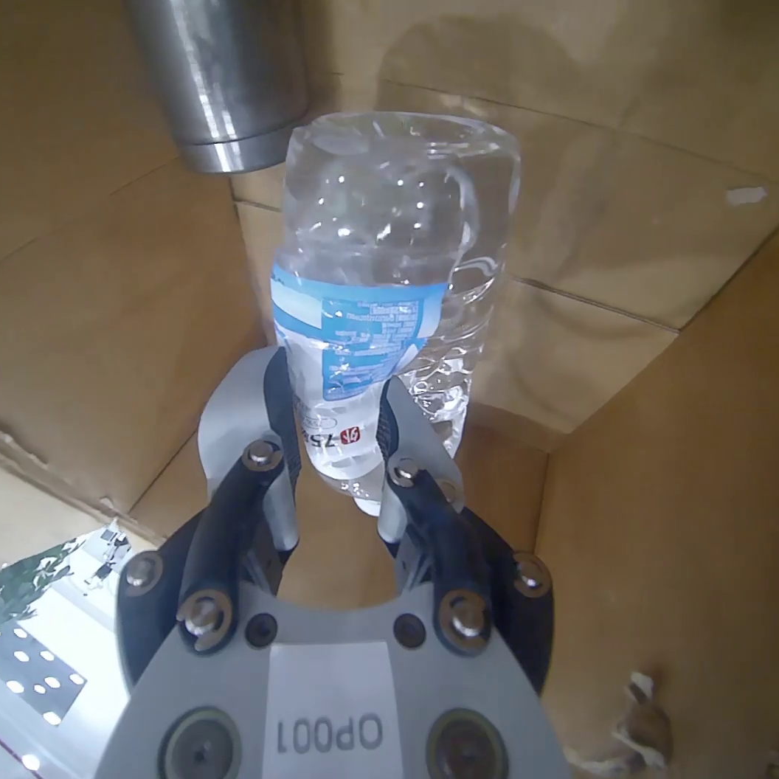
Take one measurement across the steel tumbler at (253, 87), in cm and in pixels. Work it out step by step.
Real size ≈ 5.1 cm
Opposite edges: (154, 87), (308, 87)
Apparent size = 308 - 154 = 154 px
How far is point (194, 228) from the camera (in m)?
0.169
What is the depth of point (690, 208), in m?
0.111
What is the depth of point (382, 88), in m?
0.125
